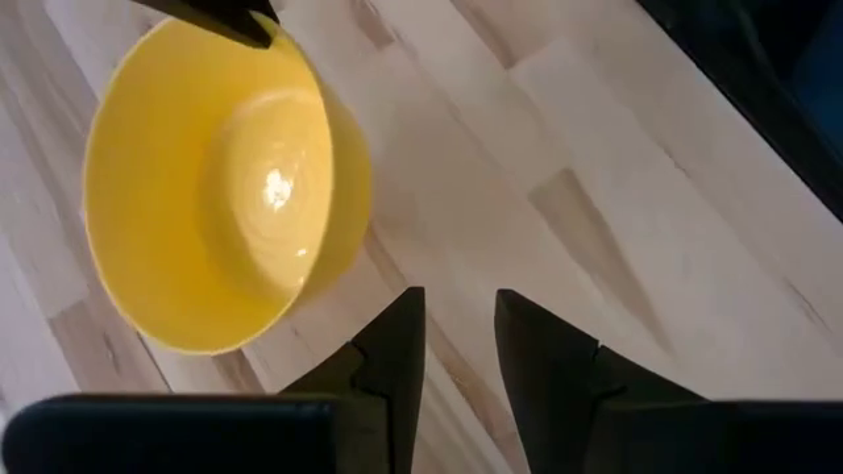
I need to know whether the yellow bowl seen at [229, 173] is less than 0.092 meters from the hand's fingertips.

No.

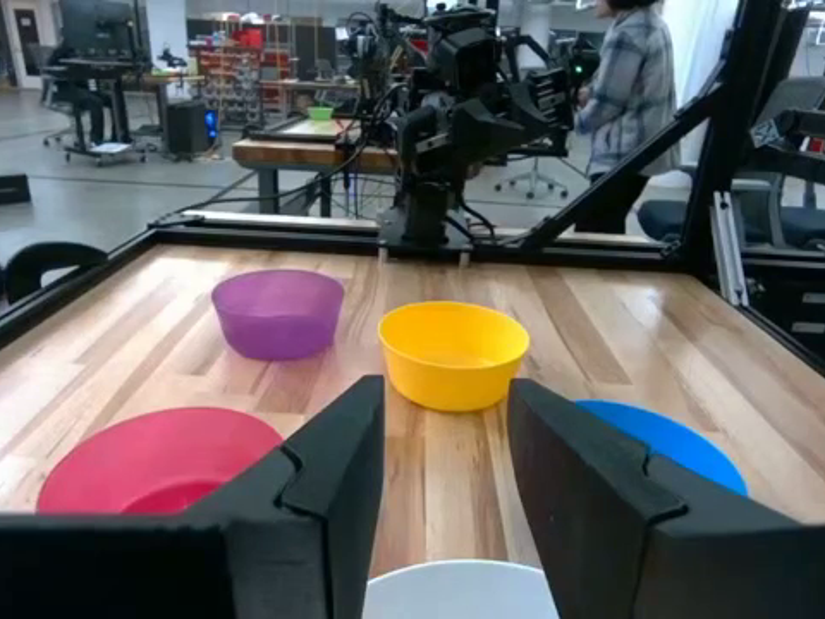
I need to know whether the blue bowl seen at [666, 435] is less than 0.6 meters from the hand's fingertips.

Yes.

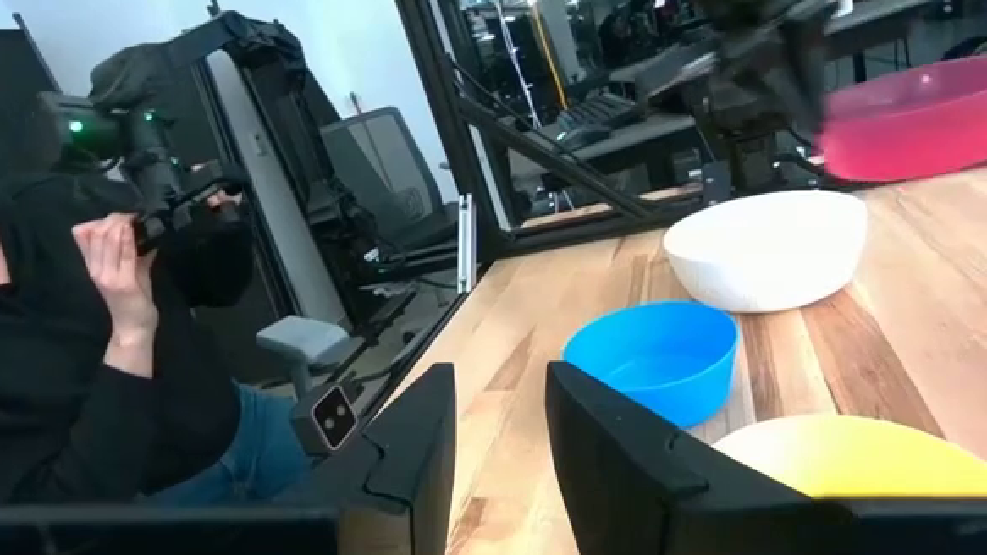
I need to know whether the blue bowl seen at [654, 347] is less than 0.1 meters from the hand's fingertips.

No.

